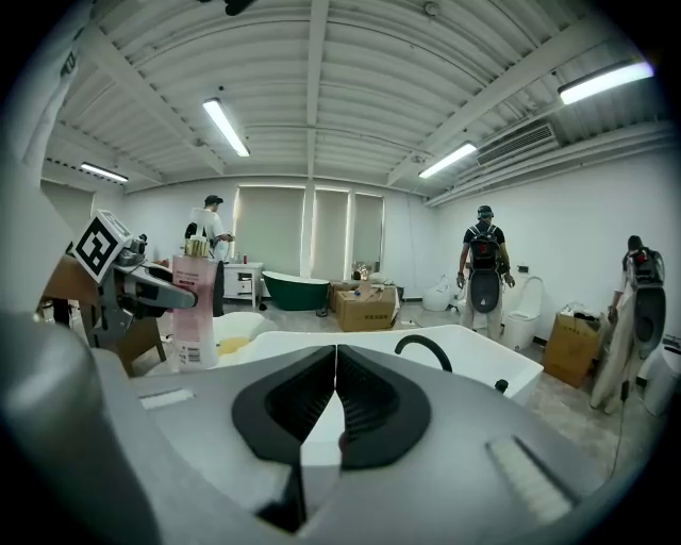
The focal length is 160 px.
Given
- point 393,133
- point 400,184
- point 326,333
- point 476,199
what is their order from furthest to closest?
1. point 400,184
2. point 476,199
3. point 393,133
4. point 326,333

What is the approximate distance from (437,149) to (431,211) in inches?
70.76

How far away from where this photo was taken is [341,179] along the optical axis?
300.1cm

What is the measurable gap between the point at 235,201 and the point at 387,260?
357.6 cm

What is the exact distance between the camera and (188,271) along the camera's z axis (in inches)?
7.36

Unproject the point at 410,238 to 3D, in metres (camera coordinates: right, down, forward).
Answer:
(1.639, -0.586, 3.487)

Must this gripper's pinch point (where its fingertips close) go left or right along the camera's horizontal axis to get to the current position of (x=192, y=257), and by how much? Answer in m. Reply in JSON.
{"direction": "left", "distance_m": 0.212}

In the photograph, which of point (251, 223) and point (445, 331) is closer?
point (445, 331)

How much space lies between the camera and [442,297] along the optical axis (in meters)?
2.841

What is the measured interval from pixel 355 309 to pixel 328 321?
58.6cm

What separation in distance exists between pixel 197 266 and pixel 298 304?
8.692 ft

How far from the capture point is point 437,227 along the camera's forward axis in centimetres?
352.8

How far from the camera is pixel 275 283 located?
2602mm

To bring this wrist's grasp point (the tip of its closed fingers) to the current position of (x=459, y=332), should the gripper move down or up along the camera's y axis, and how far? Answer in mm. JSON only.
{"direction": "down", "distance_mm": 456}

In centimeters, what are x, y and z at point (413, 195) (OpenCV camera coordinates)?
(176.9, -163.8, 344.2)

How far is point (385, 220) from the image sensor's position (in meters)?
3.420

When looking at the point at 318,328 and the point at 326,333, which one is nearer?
the point at 326,333

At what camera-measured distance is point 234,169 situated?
265.2cm

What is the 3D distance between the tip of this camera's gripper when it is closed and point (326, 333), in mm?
919

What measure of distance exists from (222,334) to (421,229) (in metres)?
4.076

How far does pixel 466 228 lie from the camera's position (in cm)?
270.9

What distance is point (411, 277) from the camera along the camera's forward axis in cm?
352.9

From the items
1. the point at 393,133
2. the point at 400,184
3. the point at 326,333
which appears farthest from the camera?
the point at 400,184

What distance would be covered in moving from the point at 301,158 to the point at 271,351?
3028 millimetres

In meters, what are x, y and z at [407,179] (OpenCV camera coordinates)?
(1.466, -1.826, 3.069)

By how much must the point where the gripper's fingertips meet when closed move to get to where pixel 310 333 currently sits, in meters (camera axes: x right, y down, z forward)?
(-0.167, 0.370, 0.824)

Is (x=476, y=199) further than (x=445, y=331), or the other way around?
(x=476, y=199)
